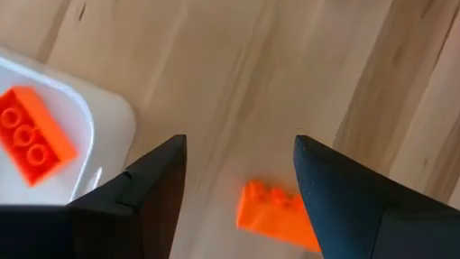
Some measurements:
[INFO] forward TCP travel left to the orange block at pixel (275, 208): 49mm.
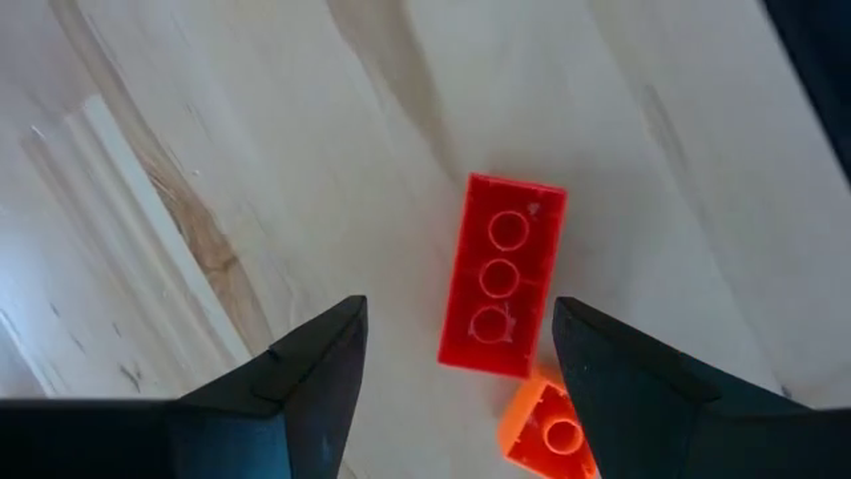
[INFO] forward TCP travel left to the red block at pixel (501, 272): 31mm.
